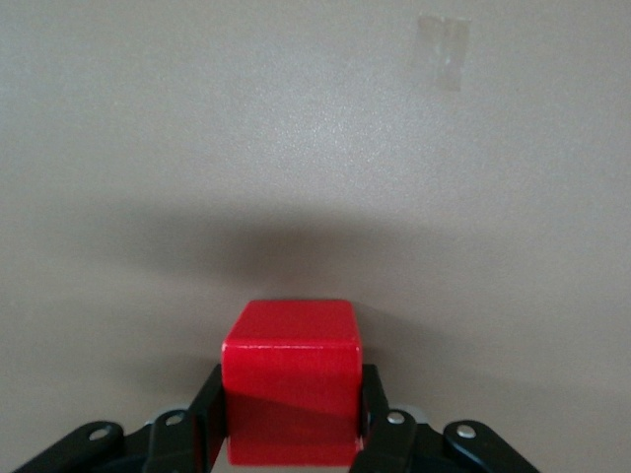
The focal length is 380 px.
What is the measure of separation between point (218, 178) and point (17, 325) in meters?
0.121

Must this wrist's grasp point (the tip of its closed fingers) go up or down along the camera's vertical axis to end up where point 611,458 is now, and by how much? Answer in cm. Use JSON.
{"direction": "down", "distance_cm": 4.9}

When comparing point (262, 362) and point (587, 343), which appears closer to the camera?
point (262, 362)

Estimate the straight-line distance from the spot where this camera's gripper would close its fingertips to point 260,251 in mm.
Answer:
61

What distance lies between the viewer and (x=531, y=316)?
182mm

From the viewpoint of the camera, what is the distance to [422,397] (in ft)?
0.617

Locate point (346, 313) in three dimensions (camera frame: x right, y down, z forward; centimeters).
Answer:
(1.2, 3.1, 16.2)

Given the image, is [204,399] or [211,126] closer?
[204,399]

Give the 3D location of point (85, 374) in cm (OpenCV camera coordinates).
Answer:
(-11.4, 6.6, 18.5)

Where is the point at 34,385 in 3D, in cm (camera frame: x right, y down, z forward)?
(-14.0, 7.1, 18.6)

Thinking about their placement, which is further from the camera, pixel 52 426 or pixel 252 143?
pixel 52 426

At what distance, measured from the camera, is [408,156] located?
17.0cm

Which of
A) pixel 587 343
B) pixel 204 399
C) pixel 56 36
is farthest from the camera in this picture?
pixel 587 343

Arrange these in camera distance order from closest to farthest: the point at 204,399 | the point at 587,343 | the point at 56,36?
1. the point at 204,399
2. the point at 56,36
3. the point at 587,343

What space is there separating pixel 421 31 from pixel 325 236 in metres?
0.098

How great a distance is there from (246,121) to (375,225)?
7.3 cm

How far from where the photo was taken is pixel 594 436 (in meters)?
0.192

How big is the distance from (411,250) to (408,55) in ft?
0.280

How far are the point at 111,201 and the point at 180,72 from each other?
0.214ft

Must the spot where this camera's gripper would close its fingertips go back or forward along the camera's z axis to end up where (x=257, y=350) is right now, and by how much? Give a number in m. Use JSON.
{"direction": "back", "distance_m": 0.031}

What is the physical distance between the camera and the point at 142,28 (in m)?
0.161

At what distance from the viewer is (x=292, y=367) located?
0.134 metres

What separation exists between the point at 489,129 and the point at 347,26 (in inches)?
3.01

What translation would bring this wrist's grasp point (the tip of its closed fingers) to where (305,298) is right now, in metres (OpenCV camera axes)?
(0.004, -0.035, 0.016)

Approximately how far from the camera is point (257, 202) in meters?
0.173

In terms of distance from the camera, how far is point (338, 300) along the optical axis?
18.0 cm

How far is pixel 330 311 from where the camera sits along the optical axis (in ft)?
0.539
